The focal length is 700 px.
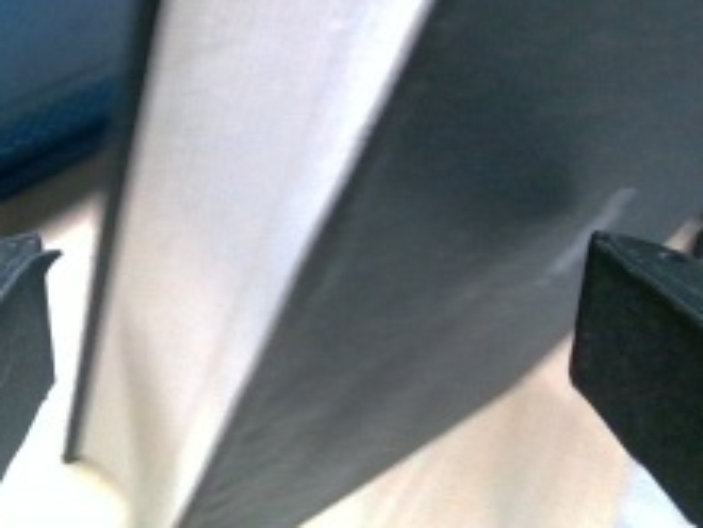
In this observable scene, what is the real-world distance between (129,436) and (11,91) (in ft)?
0.339

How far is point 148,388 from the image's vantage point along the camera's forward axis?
4.87 inches

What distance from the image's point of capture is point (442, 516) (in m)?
0.202

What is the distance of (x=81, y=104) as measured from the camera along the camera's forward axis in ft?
0.695

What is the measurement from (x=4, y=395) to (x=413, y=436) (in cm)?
13.3

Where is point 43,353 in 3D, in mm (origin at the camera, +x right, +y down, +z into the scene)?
(-41, 12, 89)

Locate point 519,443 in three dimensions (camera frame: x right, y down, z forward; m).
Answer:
(0.051, 0.056, 0.230)

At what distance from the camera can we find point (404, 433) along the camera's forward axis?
7.21 inches

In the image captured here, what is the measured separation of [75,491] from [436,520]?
3.87 inches

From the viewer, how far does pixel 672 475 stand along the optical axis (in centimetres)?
8.6

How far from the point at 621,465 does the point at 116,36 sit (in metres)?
0.212

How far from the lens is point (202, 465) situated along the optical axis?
0.119m

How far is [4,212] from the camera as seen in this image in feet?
0.652

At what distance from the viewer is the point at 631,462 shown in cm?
24.6

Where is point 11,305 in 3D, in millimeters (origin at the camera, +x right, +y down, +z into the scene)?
(-40, 5, 78)

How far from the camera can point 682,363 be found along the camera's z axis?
82 millimetres

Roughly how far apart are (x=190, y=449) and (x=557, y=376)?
6.51 inches
